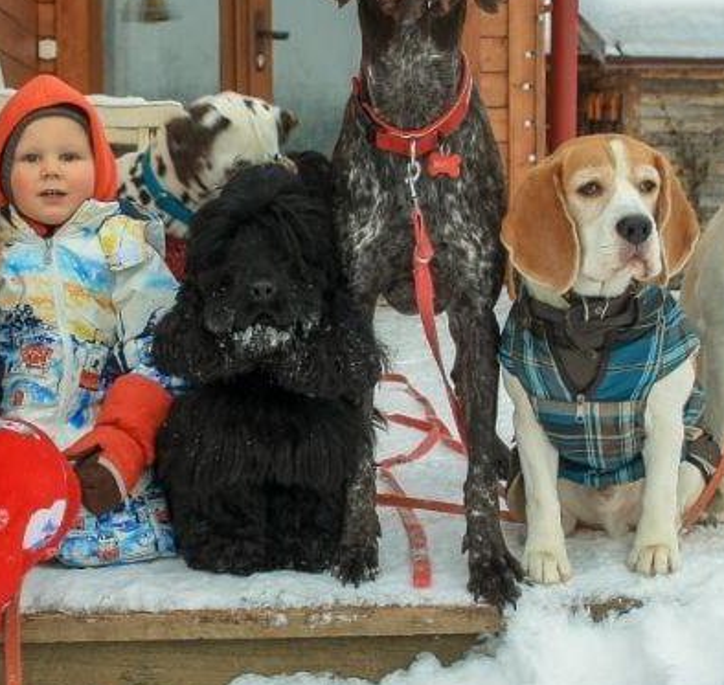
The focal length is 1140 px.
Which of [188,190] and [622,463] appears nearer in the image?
[622,463]

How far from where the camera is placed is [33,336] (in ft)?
7.84

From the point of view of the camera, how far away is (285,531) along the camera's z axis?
7.64ft

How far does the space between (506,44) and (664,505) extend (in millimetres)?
4990

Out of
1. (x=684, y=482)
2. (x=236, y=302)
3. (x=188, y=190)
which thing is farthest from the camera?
(x=188, y=190)

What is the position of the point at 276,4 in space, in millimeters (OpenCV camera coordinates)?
(-546, -2143, 7248)

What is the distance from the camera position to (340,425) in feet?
7.60

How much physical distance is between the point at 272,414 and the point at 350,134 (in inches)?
24.7

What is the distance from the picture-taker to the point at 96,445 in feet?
7.21

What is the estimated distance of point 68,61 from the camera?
695 cm

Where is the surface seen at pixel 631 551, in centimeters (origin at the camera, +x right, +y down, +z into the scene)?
(54, 43, 236)

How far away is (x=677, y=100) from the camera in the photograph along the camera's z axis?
9193 millimetres

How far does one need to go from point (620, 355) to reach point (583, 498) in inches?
16.1

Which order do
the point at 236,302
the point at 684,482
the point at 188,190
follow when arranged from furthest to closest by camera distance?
the point at 188,190 > the point at 684,482 > the point at 236,302

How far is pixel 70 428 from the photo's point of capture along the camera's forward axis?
238cm

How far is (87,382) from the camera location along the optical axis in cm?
244

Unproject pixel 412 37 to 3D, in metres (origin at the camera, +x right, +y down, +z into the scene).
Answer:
(0.10, -0.63, 2.38)

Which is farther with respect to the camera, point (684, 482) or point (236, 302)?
point (684, 482)

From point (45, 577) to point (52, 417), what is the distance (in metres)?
0.37

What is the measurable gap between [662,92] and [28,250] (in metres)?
7.66

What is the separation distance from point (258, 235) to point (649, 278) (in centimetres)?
76

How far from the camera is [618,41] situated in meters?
9.09
